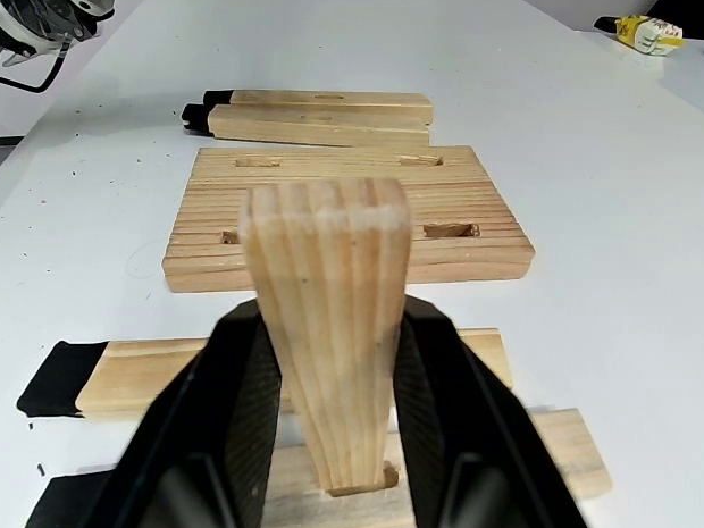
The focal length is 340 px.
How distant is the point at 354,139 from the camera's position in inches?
13.20

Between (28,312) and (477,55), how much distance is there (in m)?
0.597

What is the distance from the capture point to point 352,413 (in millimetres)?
94

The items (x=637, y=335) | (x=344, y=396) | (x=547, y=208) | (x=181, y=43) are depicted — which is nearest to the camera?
(x=344, y=396)

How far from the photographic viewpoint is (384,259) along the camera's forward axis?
0.227ft

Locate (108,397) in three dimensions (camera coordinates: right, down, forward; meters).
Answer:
(-0.112, 0.062, 0.154)

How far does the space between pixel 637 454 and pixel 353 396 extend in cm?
16.8

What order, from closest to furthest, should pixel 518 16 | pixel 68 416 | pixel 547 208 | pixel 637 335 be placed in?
pixel 68 416 < pixel 637 335 < pixel 547 208 < pixel 518 16

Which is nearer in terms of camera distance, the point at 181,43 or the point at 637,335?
the point at 637,335

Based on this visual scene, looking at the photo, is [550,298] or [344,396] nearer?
[344,396]

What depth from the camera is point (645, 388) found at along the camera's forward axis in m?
0.188

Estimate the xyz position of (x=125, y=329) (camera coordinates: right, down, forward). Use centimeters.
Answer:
(-13.0, 3.8, 19.5)

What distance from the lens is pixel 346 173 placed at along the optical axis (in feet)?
0.910

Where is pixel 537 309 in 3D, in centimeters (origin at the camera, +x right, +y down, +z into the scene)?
(11.8, 2.9, 22.0)

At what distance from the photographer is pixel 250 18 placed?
58.4 cm

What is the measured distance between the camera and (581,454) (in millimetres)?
153

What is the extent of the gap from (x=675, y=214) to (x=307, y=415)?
1.178ft

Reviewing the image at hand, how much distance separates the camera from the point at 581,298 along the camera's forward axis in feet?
0.751

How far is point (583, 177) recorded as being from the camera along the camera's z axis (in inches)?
12.78

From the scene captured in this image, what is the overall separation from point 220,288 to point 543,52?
60.2 cm

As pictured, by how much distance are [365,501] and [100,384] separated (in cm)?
13.2

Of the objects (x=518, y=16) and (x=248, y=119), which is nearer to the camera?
(x=248, y=119)
